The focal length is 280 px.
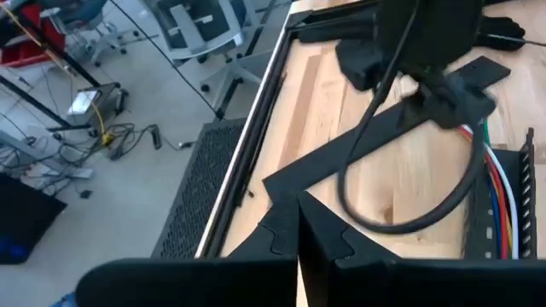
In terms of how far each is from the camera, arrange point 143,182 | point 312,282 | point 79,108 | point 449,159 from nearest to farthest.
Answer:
point 312,282 → point 449,159 → point 143,182 → point 79,108

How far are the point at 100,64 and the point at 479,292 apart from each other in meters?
4.26

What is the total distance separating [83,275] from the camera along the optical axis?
5.237 ft

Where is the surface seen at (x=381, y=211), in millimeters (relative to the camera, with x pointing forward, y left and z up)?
(354, -137, -70)

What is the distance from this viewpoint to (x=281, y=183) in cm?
43.1

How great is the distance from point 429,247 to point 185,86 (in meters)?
2.42

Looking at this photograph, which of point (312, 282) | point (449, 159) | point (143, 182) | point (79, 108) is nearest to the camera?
point (312, 282)

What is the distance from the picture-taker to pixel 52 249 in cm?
181.5

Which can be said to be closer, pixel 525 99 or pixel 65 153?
pixel 525 99

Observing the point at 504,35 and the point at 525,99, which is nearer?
the point at 525,99

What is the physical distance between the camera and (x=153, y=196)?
175.6 centimetres

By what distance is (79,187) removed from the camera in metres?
2.10

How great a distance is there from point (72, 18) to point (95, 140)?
5.433 ft

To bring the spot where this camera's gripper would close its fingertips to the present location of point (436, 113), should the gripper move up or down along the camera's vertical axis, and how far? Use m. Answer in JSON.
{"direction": "up", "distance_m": 0.060}

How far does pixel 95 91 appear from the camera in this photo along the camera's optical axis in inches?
102.77

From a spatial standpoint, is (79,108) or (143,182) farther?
(79,108)

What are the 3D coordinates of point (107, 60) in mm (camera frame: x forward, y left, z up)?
(3451, 2111, 1219)

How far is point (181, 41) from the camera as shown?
1.66 metres

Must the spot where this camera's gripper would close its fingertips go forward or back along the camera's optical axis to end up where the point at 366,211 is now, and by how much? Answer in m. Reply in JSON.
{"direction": "forward", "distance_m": 0.252}

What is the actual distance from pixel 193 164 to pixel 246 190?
54.0cm

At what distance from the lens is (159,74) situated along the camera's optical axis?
273.3cm

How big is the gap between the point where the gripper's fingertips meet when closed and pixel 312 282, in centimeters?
3.4

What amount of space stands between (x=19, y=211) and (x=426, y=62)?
8.039 feet

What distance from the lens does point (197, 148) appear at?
0.97m

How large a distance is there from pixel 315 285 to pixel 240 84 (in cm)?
211.8

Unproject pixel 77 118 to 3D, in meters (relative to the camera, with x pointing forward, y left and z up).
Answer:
(2.490, 1.804, 0.344)

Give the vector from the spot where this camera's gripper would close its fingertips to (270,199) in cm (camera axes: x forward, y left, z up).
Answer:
(31.6, 1.8, -4.6)
